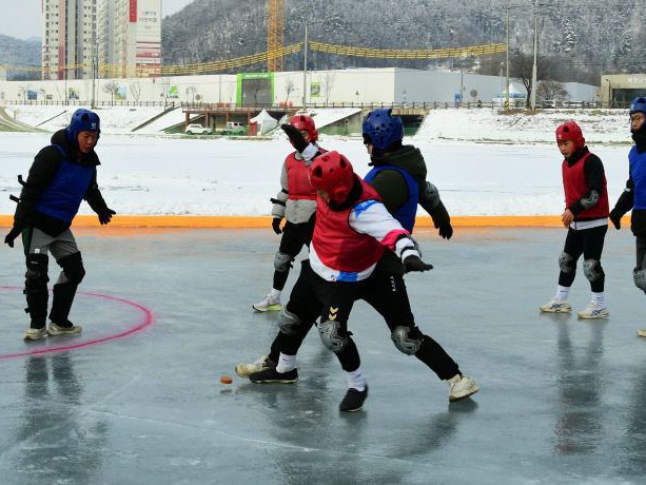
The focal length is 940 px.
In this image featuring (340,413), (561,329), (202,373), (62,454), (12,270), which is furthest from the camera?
(12,270)

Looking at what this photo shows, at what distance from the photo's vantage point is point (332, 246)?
5117 millimetres

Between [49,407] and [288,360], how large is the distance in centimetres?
143

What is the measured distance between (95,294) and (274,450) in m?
5.04

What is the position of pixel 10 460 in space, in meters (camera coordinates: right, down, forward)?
(-1.42, 0.99, 4.29)

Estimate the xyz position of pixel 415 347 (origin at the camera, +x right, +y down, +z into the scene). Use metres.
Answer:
(0.53, 0.60, 5.33)

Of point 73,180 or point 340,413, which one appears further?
point 73,180

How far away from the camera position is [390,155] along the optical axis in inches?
216

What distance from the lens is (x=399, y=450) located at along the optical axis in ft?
14.8

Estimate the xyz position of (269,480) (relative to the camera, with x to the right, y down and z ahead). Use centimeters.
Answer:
(-23, 103, 405)

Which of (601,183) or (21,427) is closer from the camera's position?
(21,427)

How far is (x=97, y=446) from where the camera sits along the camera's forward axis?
14.8ft

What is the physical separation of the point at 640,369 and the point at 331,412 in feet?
7.93

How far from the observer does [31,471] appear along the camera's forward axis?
413cm

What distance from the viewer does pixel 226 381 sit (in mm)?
5829

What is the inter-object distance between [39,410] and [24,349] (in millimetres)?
1727

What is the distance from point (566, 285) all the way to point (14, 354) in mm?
4805

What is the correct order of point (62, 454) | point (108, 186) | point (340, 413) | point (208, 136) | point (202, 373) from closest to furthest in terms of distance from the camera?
point (62, 454)
point (340, 413)
point (202, 373)
point (108, 186)
point (208, 136)

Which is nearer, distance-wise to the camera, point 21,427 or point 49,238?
point 21,427

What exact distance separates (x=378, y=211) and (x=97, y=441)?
1.82 m

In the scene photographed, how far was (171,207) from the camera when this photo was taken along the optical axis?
16.6 m

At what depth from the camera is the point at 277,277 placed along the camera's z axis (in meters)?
8.38

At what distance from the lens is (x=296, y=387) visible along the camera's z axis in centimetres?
577
